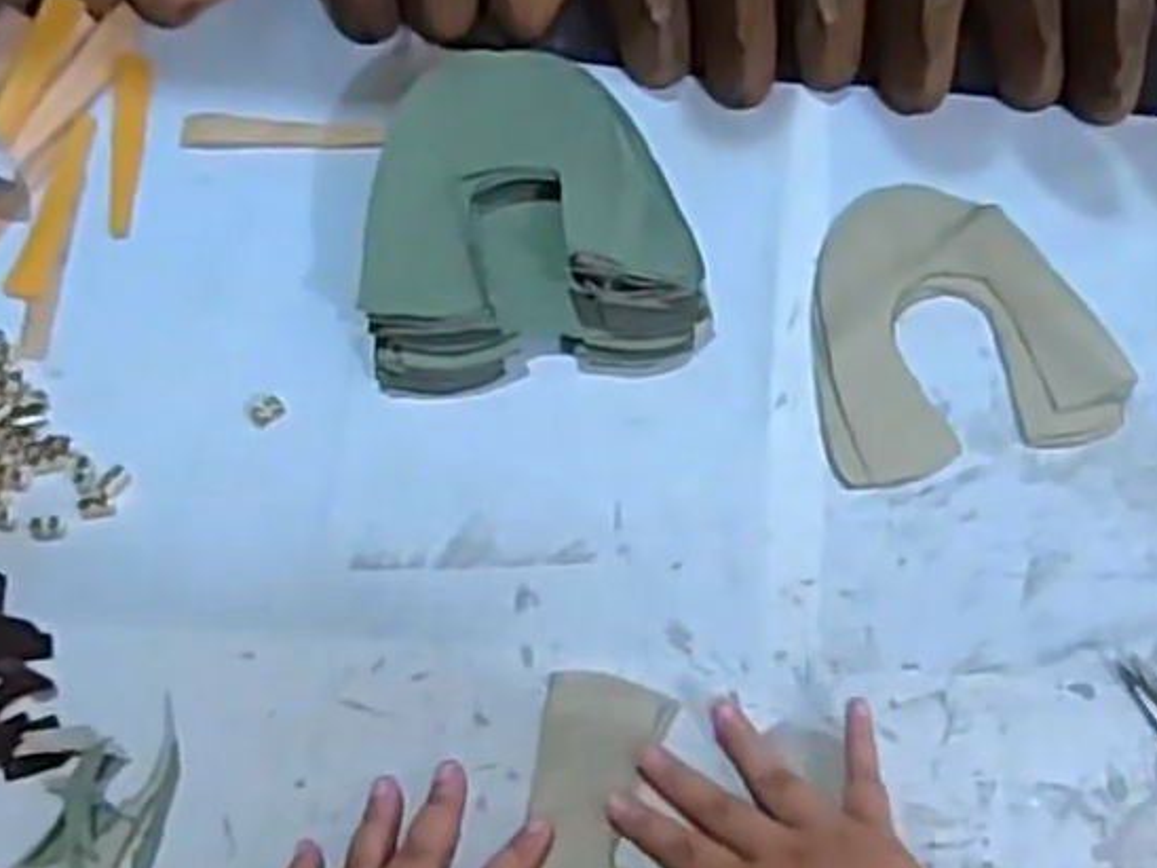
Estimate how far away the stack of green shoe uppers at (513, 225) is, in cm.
71.1
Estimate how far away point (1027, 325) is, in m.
0.722
